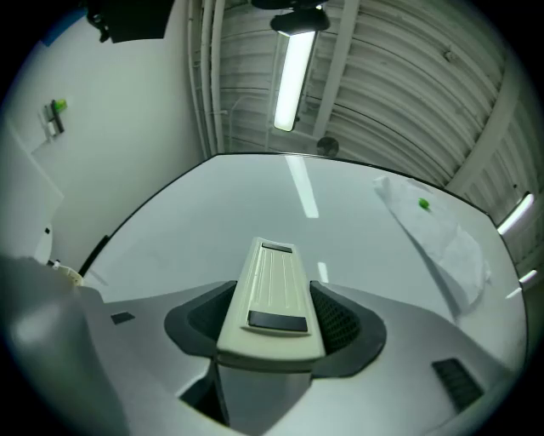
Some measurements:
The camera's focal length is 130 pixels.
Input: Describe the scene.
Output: A fisheye view looks across a glossy white surface in a room with a ribbed ceiling and bright strip lights. A gripper in the foreground is around a cream object with dark parts, and a crumpled white sheet lies to the right with a small green item on it. Pipes run up near the pale wall on the left.
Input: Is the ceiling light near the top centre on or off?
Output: It is switched on.
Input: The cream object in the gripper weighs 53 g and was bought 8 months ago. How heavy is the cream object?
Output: 53 g
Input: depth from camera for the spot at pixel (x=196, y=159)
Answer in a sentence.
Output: The estimated depth of the spot at pixel (x=196, y=159) from the camera is 1911mm.
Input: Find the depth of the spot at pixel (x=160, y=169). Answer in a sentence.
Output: In this image, the depth of the spot at pixel (x=160, y=169) is roughly 1405mm.
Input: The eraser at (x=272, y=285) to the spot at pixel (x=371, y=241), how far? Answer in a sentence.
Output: The spot at pixel (x=371, y=241) lies at a distance from the eraser at (x=272, y=285) of about 155mm.
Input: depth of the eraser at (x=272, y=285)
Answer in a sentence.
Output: As far as I can tell, the eraser at (x=272, y=285) is 94mm from the camera.
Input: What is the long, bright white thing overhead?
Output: A strip light
